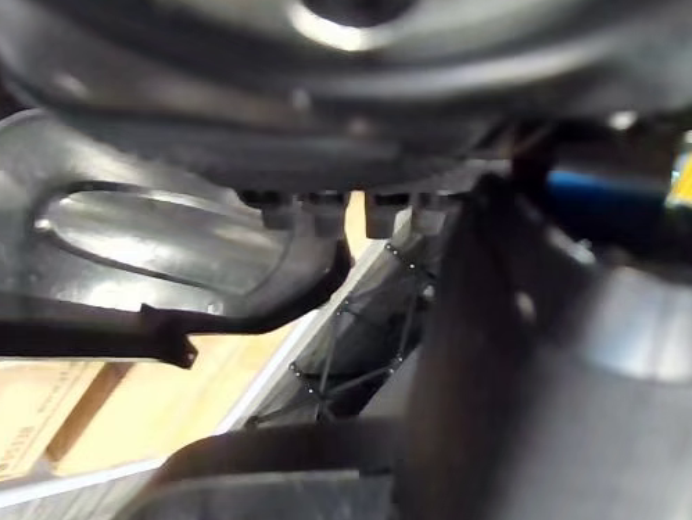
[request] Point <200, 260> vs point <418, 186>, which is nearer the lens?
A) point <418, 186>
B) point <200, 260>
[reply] A
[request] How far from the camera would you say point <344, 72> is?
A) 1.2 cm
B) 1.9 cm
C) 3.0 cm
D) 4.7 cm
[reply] D
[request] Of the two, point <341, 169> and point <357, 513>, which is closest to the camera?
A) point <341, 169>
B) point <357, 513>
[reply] A
